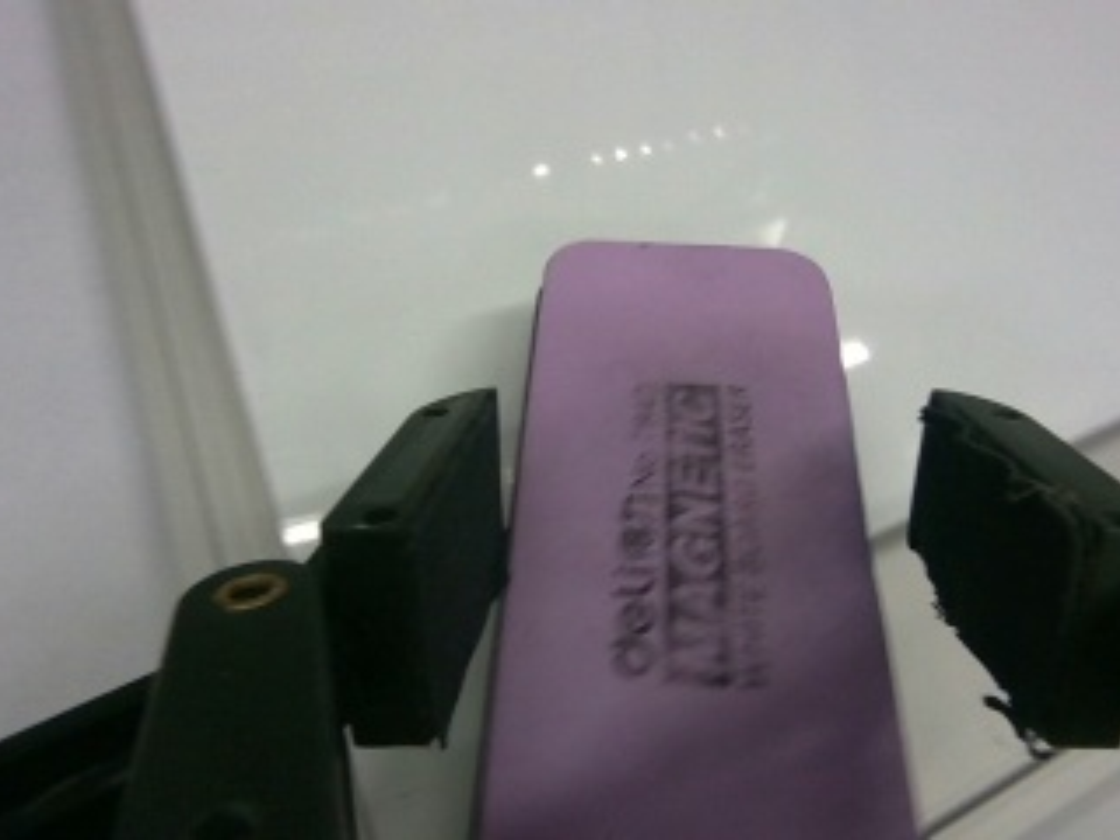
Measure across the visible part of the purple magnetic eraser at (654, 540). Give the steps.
Real size ≈ 4.5 cm
Endpoints: (512, 540), (866, 540)
Size in pixels = 866 - 512 = 354 px
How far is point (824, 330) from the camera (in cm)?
12.5
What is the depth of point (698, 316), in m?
0.12
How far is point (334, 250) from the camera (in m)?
0.17
